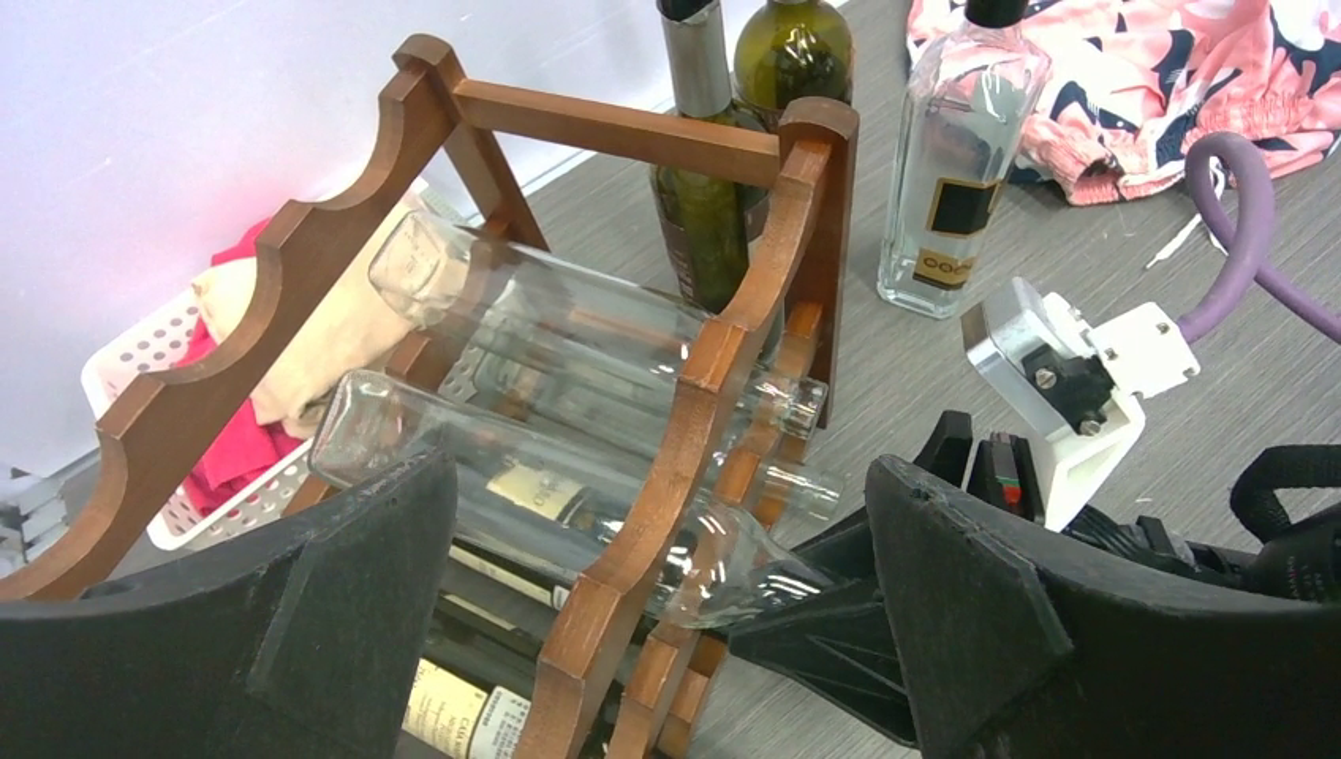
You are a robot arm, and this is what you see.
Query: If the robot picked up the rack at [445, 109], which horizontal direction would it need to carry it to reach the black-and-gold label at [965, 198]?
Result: Right.
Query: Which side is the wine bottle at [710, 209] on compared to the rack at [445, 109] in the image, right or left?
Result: Right.
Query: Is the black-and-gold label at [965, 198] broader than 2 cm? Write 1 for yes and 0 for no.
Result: 1
